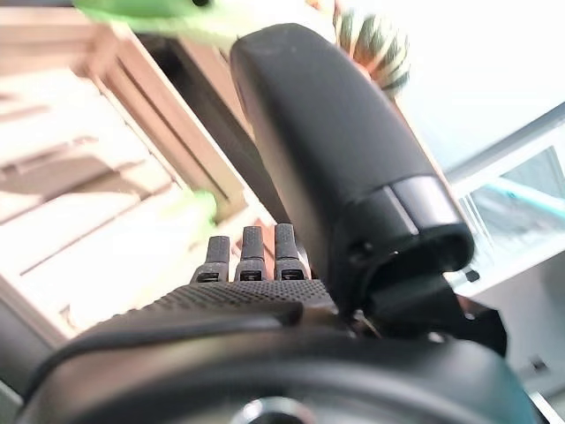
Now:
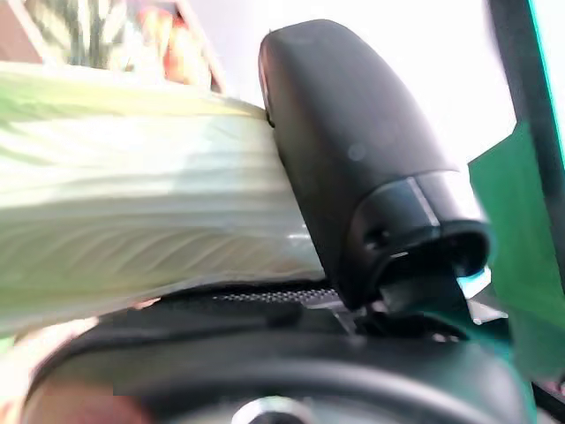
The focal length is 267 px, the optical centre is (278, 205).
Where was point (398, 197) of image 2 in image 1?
moved
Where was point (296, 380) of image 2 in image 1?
on the gripper
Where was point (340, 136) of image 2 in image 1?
moved
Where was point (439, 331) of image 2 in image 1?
on the gripper
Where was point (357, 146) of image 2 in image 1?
moved
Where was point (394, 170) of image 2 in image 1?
moved
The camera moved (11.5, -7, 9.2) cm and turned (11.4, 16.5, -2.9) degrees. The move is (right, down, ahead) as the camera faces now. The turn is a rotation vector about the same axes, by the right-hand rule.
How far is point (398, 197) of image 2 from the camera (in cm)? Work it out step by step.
Same point in image 1: it moved, so can't triangulate
Estimated depth: about 5.3 cm
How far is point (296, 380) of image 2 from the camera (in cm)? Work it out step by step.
Same point in image 1: it moves with the camera, so can't triangulate
Estimated depth: about 4.5 cm
